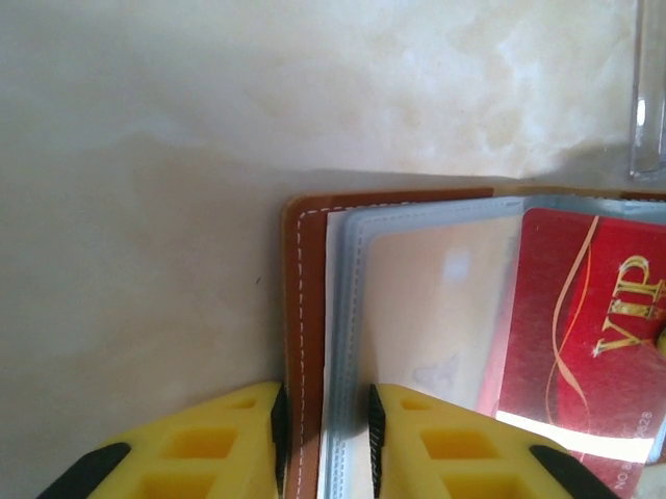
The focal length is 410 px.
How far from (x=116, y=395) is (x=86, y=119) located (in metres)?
0.05

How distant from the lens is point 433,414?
0.07m

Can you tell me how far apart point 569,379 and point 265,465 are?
0.302 feet

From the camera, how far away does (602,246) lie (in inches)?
4.05

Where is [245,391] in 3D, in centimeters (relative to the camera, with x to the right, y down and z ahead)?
(-1.7, 2.8, 8.3)

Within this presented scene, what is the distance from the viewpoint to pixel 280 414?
81 mm

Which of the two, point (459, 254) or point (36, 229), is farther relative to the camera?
point (459, 254)

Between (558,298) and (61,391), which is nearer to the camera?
(61,391)

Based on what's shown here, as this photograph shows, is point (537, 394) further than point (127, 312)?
Yes

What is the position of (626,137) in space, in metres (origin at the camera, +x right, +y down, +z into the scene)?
(0.096, -0.037, 0.129)

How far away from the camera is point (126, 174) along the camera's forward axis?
67 mm

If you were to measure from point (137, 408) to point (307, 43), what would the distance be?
0.249ft

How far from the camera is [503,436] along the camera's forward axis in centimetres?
6.6

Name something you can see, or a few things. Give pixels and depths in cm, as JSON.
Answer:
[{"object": "brown card holder", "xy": [304, 313], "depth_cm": 8.3}]

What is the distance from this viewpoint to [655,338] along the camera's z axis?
0.357 ft

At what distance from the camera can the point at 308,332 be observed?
0.277ft

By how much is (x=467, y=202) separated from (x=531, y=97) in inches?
1.33

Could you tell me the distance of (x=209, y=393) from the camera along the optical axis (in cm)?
8.5
